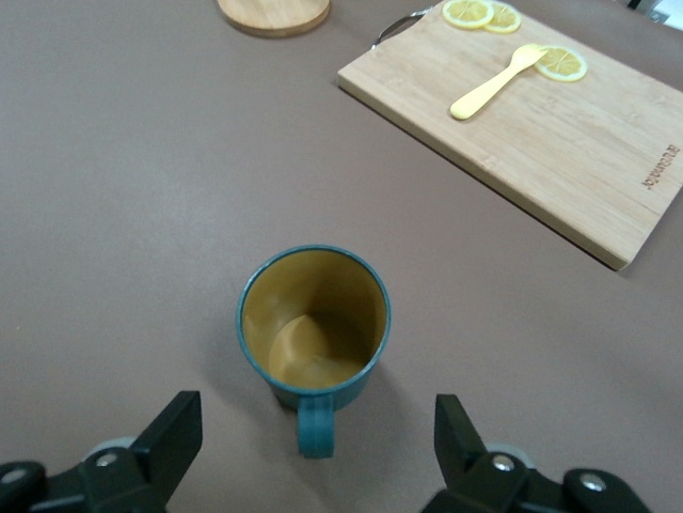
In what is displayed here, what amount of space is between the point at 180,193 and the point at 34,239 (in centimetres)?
12.4

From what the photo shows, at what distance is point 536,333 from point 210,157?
325 millimetres

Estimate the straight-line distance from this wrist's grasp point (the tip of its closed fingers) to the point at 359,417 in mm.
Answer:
131

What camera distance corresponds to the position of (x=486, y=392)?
29.6 cm

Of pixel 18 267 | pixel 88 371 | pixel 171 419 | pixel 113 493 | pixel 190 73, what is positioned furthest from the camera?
pixel 190 73

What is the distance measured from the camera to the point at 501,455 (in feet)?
0.35

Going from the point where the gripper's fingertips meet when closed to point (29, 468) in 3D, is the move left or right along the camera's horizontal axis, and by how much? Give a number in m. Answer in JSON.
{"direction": "left", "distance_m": 0.067}

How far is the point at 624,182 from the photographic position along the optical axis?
373mm

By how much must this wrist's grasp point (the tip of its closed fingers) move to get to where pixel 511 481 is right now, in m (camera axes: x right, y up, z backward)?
(0.050, 0.009, 0.066)

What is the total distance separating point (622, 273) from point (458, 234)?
14.1 centimetres

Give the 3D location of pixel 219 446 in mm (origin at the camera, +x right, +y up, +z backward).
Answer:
(-84, -123, -274)

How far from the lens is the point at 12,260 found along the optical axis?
33.4 cm

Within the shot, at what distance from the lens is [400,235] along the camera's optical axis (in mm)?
357

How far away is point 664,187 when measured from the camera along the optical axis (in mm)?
371

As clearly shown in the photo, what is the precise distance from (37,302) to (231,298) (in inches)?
5.85

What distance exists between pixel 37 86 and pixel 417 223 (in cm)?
42.3

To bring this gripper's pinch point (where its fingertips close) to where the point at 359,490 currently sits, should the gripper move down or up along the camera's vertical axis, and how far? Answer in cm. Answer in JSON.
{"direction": "down", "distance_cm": 8.5}

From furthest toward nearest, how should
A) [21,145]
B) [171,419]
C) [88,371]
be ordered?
[21,145], [88,371], [171,419]

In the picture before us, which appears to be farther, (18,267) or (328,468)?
(18,267)

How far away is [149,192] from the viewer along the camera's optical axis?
1.218 ft

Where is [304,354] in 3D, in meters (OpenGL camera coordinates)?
(-0.030, -0.068, -0.304)

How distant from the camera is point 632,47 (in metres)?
0.48

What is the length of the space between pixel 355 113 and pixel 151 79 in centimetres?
22.6

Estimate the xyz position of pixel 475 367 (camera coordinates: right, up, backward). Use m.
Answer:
(0.096, -0.078, -0.305)

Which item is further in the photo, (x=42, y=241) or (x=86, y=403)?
(x=42, y=241)

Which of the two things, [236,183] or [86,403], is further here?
[236,183]

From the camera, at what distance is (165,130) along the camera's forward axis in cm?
40.8
